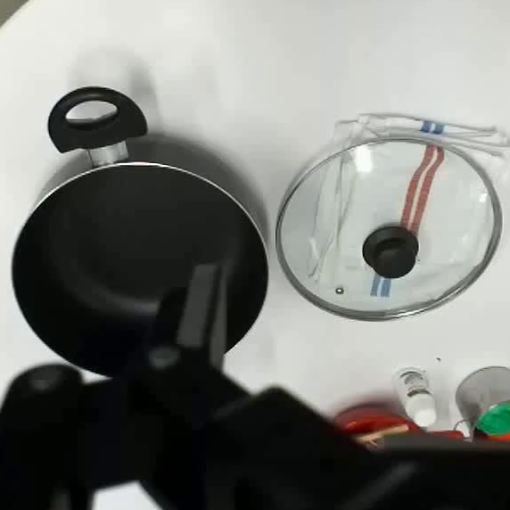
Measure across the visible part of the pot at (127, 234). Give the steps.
Actual span ≈ 24.1 cm
Edge pixels: (32, 212), (268, 274)
Span in pixels = sqrt((268 - 32)^2 + (274 - 212)^2) = 244 px
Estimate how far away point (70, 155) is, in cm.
67.2
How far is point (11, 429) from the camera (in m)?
0.10
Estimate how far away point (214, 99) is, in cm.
66.7
